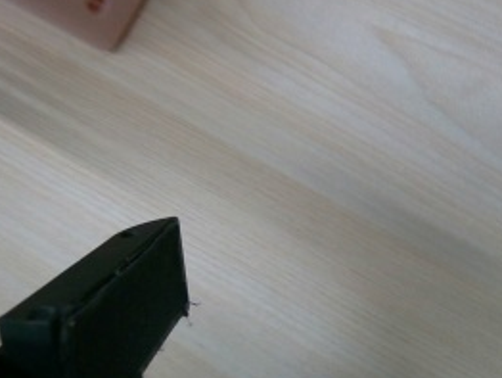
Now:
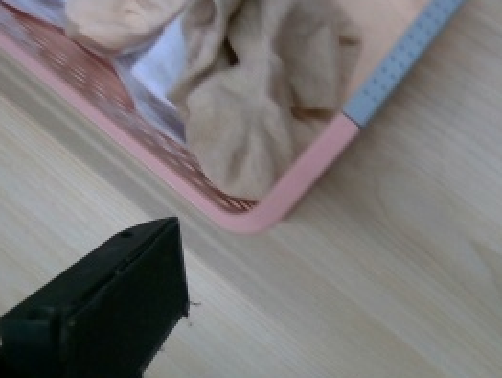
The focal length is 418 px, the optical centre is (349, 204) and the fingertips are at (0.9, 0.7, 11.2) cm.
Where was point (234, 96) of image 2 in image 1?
out of view
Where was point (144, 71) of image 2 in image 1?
out of view
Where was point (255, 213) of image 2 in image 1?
out of view
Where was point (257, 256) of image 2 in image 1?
[87, 105]
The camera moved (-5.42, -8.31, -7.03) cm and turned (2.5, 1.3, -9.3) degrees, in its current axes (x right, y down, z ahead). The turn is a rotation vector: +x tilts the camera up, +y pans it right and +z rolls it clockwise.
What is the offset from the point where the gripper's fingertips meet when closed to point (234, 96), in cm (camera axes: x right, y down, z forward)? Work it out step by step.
In image 1: out of view, so can't triangulate
Depth by eye ≈ 18.8 cm
Right of the camera = (x − centre x) × depth ÷ focal length = (234 − 349) × 18.8 ÷ 418 = -5.2 cm
Down from the camera = (y − centre y) × depth ÷ focal length = (96 − 204) × 18.8 ÷ 418 = -4.9 cm
From the fingertips = (right, down, depth) − fingertips = (-5.2, -4.9, 18.8) − (0.9, 0.7, 11.2) = (-6.1, -5.6, 7.6) cm
Would the fingertips close on that exact spot? no
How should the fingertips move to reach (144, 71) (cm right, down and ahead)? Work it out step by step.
In image 1: out of view, so can't triangulate
Depth by eye ≈ 22.0 cm
Right of the camera = (x − centre x) × depth ÷ focal length = (144 − 349) × 22.0 ÷ 418 = -10.8 cm
Down from the camera = (y − centre y) × depth ÷ focal length = (71 − 204) × 22.0 ÷ 418 = -7.0 cm
From the fingertips = (right, down, depth) − fingertips = (-10.8, -7.0, 22.0) − (0.9, 0.7, 11.2) = (-11.7, -7.7, 10.8) cm
Would the fingertips close on that exact spot? no
